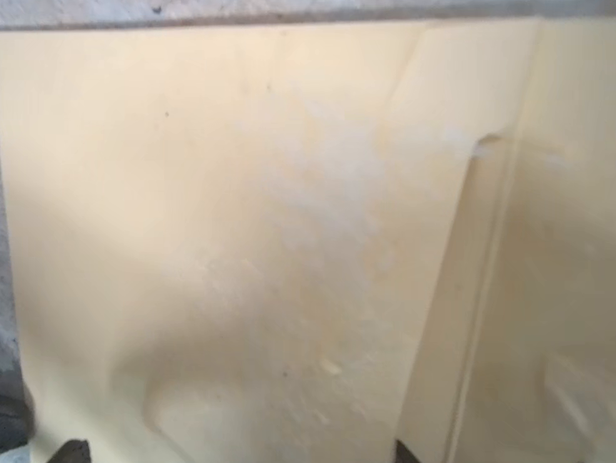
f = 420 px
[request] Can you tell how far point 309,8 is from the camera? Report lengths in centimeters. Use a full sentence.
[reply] The distance between the lens and point 309,8 is 8.2 centimeters.
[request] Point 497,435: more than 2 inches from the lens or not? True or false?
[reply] True
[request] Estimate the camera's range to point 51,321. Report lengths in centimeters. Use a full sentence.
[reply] In camera coordinates, point 51,321 has a depth of 10.1 centimeters.
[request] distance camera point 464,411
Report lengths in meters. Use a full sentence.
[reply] Point 464,411 sits 0.096 meters from the camera.
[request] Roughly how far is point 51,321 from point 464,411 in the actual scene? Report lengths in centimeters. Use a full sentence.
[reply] The segment joining point 51,321 and point 464,411 has a length of 10.0 centimeters.
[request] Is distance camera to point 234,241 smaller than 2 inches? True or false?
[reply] False
